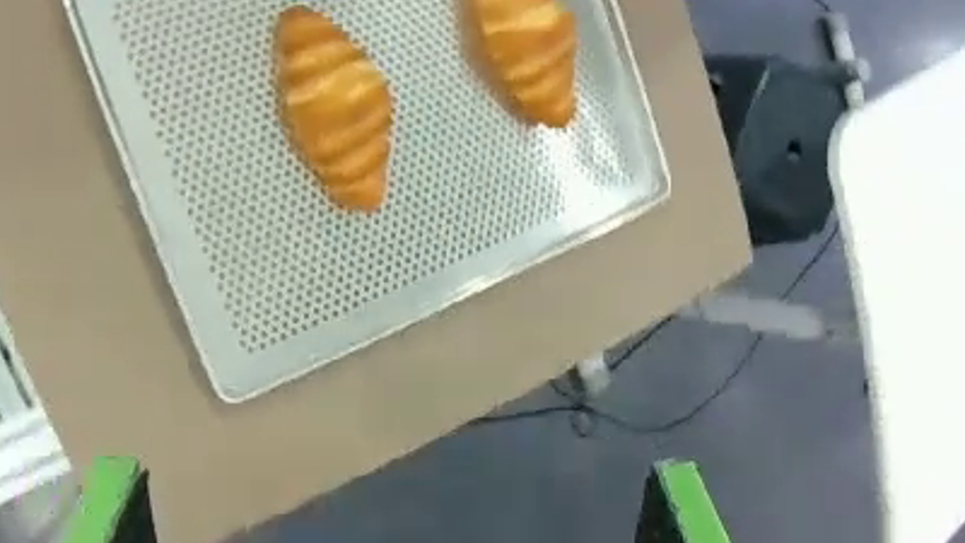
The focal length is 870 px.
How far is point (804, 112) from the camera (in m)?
1.403
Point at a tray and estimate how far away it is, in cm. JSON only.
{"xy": [285, 278], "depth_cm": 59.9}
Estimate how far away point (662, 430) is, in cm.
186.1
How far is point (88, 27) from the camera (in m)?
0.543
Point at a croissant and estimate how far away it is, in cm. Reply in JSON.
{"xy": [334, 95], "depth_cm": 56.0}
